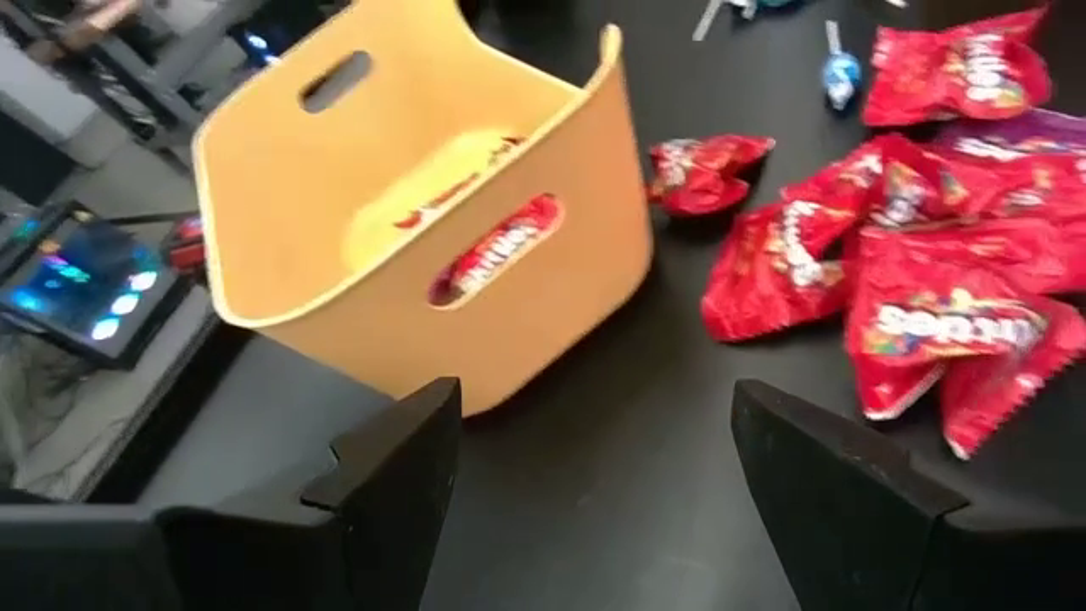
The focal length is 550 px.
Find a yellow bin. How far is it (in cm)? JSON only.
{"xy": [314, 175], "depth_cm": 39.9}
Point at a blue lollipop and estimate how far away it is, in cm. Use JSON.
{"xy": [842, 67], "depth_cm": 29.9}
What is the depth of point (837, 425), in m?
0.082
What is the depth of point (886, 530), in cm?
6.4
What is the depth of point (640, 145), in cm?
35.4
